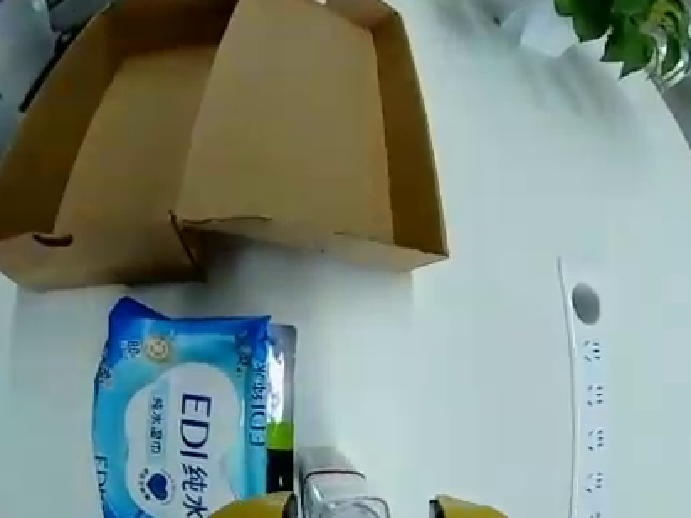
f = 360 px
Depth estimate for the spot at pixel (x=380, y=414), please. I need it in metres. Somewhere near 0.221 m.
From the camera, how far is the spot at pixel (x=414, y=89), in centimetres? Roughly 27.4 cm from the viewpoint.
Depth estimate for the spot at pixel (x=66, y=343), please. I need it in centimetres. That's 20.1 cm.
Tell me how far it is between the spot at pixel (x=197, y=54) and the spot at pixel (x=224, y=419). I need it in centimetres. My estimate is 36.0 cm.
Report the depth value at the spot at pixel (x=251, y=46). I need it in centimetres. Depth: 22.3 cm.
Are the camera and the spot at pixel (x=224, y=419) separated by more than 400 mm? No.
